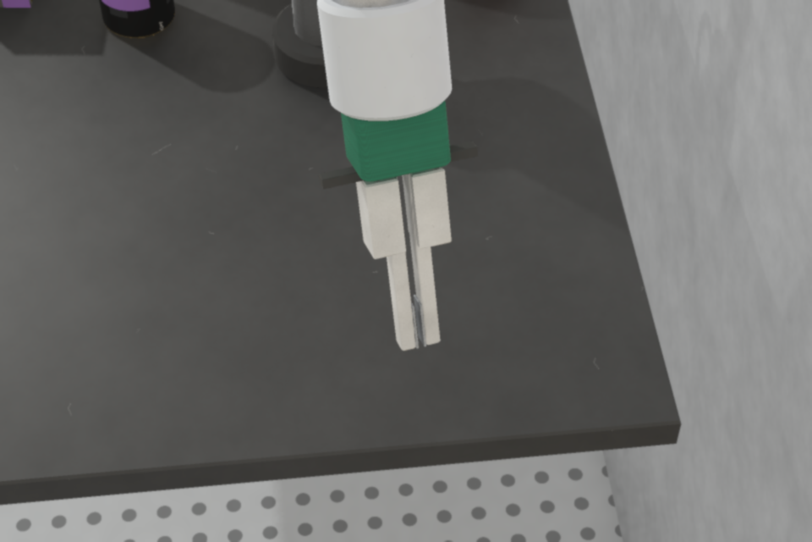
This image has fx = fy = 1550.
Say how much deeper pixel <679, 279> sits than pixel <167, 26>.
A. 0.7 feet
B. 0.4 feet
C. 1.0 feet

C

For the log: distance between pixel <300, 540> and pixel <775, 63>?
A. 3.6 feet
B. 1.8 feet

A

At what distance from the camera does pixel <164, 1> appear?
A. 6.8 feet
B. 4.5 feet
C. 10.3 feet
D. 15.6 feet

B

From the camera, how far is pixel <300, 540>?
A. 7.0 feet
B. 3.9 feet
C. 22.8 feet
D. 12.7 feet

A

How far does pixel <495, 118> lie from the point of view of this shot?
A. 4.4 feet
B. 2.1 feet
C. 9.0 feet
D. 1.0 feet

A

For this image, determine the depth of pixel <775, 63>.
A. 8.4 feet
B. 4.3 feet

B

